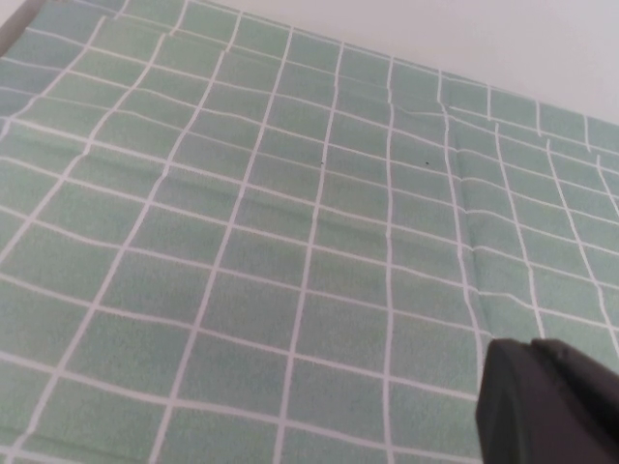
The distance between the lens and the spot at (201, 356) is 262 millimeters.
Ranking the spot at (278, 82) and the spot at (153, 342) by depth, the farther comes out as the spot at (278, 82).
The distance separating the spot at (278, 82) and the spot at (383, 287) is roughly 197 millimeters.
